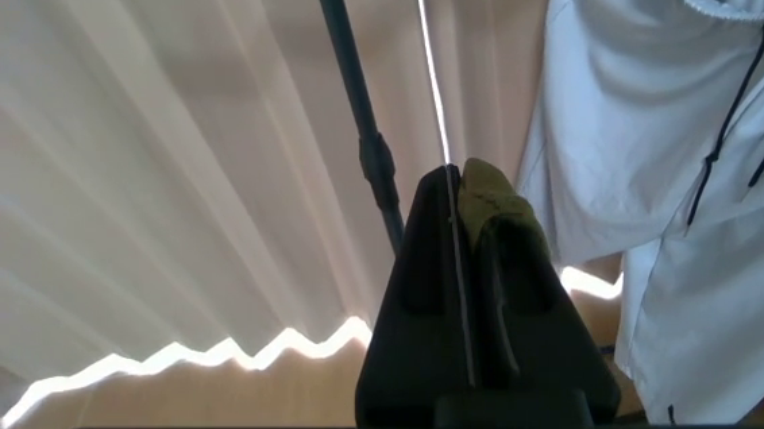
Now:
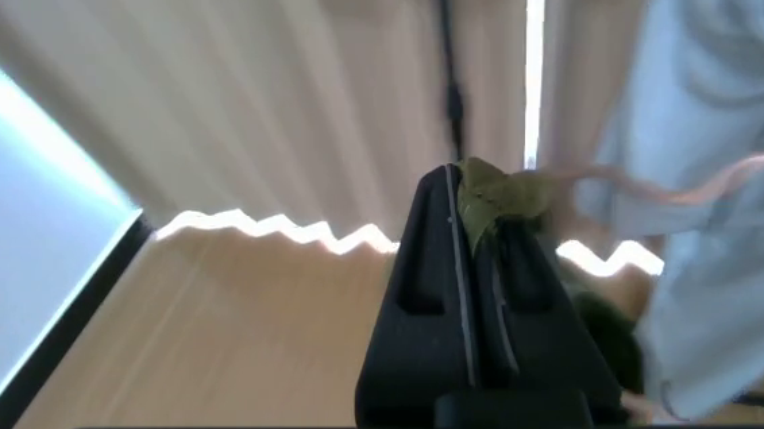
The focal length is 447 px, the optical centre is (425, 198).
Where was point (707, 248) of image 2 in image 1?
[671, 255]
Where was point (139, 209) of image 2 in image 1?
out of view
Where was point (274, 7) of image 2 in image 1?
[112, 98]
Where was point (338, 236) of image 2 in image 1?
[250, 353]
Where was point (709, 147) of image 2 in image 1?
[653, 147]
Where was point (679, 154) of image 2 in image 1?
[620, 162]
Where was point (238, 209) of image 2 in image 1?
[113, 355]
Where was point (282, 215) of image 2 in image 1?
[176, 343]
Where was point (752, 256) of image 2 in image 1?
[730, 250]
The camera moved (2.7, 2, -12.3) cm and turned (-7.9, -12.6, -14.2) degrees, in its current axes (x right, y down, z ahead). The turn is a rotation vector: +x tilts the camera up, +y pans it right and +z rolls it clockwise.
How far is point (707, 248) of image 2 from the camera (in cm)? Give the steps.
Same point in image 1: (671, 255)
Lens distortion: small
With the camera's turn undone = (671, 255) rotated by (7.9, 12.6, 14.2) degrees = (793, 278)
Shift in x = 793 - 707 = 86 px
Pixels from centre = 793 - 425 = 368 px
Depth = (focal length * move right - pixels from centre * move ahead) / shift = (447 * 2.7 - 368 * (-12.3)) / 86 = (1206.9 - (-4526.4)) / 86 = 5733.3 / 86 = 66.7 cm
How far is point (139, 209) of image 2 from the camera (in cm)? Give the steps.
Same point in image 1: out of view, so can't triangulate
Depth: about 168.2 cm
